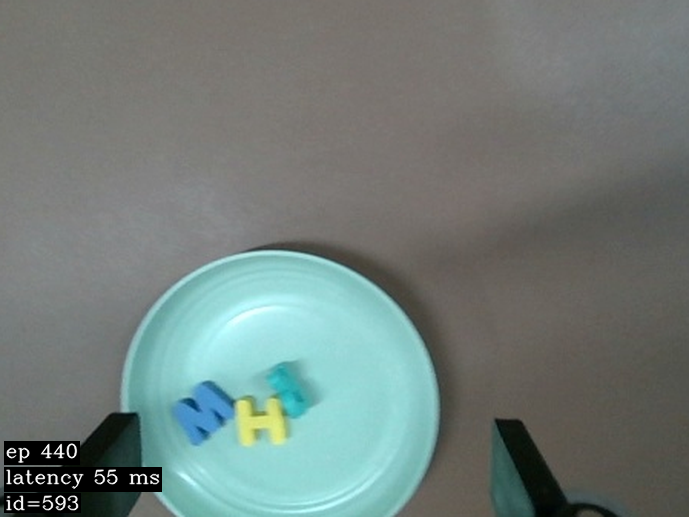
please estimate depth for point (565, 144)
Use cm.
36.9
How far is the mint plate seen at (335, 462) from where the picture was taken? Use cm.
40.1
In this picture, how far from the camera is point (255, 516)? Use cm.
40.6
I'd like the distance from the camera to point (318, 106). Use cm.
37.9
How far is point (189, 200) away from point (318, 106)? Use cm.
10.5
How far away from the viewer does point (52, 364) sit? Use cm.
41.8
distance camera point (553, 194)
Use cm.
37.3
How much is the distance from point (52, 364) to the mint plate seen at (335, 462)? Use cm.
20.6
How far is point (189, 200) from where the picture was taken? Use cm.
39.4
